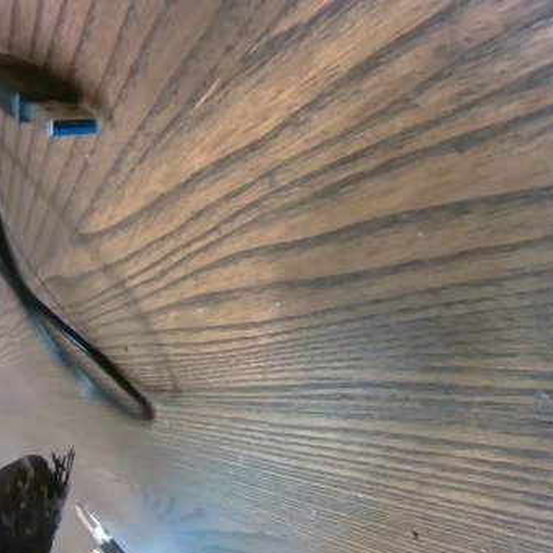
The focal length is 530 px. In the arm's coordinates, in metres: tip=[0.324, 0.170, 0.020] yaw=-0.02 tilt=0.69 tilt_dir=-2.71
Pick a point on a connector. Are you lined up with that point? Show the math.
Connector: pixel (36, 97)
Going straight down, the gripper lands at: (421, 376)
Error right in the image ≈ -0.118 m
Error up in the image ≈ 0.036 m
Image right, in the arm's axes = (cos(yaw), sin(yaw)) = (cos(-0.02), sin(-0.02)) = (1.000, -0.020)
Image up, in the arm's axes = (-sin(yaw), cos(yaw)) = (0.020, 1.000)
Move = error right × image right + error up × image up = -0.118 × (1.000, -0.020) + 0.036 × (0.020, 1.000) = (-0.117, 0.038) m
New position = tip + move = (0.324, 0.170) + (-0.117, 0.038) = (0.207, 0.208) m
Length of the move = √((-0.117)² + 0.038²) = 0.123 m
Lined up (within 0.02 m)? 0.123 ≥ 0.02, so no
